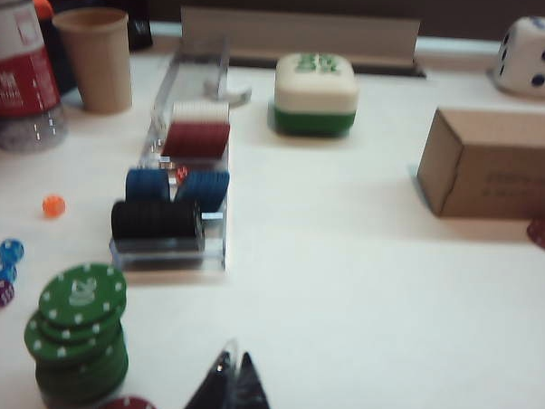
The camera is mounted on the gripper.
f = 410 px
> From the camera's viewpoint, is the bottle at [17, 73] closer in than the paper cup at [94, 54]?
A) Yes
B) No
A
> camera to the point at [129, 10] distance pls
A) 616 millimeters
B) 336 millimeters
A
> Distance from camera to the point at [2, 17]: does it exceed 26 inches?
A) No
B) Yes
A
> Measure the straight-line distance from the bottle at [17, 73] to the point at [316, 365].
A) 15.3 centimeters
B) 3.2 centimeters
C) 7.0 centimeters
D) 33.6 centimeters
D
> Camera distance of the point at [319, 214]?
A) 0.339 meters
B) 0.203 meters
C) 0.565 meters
A
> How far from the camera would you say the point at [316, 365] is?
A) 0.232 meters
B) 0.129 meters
A
